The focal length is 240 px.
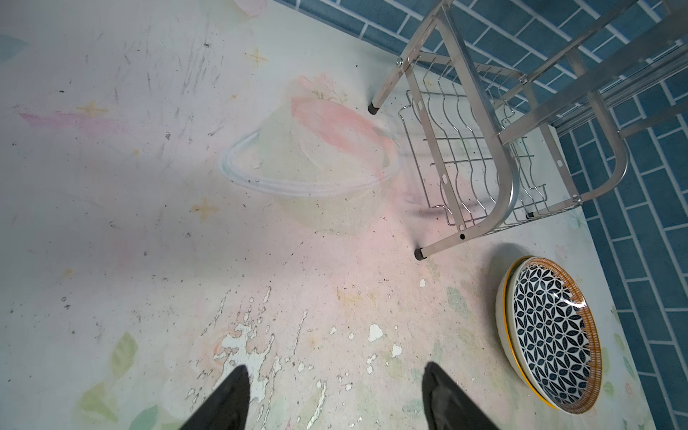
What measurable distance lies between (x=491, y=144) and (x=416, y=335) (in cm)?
22.1

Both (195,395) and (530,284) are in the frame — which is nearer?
(195,395)

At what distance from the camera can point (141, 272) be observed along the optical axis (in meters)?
0.214

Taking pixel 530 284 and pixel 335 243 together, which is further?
pixel 530 284

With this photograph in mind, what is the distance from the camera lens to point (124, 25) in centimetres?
26.5

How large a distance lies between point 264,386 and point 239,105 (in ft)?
0.957

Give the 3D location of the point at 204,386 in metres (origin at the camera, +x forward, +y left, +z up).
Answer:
(0.210, 0.115, -0.127)

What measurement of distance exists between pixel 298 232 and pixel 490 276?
1.066ft

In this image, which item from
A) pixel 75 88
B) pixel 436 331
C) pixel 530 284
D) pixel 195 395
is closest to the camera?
pixel 195 395

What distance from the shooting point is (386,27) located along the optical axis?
0.434m

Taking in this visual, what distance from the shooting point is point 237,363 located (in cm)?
22.4

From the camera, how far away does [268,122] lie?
0.303 m

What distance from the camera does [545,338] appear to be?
38.4 cm

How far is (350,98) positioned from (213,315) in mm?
331

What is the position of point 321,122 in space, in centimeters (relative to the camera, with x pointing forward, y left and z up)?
(33.6, 2.1, 14.0)

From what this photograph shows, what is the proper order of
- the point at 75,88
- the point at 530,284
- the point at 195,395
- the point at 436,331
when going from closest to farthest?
1. the point at 195,395
2. the point at 75,88
3. the point at 436,331
4. the point at 530,284

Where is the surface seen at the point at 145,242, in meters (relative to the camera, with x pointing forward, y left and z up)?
(0.221, 0.174, -0.010)

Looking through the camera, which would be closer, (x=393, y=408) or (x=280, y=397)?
(x=280, y=397)

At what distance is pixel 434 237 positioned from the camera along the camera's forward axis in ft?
1.200

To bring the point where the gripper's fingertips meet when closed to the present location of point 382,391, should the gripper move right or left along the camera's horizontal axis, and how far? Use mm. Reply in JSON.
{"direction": "right", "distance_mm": 52}

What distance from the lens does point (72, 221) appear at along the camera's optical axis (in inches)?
8.02

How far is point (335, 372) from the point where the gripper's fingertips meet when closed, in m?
0.186

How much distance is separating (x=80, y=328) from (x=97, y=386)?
0.143 feet

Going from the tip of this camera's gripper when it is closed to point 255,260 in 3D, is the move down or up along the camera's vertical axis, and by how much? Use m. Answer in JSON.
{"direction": "up", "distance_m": 0.021}

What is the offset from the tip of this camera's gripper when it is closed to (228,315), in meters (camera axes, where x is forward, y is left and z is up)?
(0.136, 0.104, -0.026)

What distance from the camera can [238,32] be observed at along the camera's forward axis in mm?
321

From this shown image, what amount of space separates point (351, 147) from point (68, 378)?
351mm
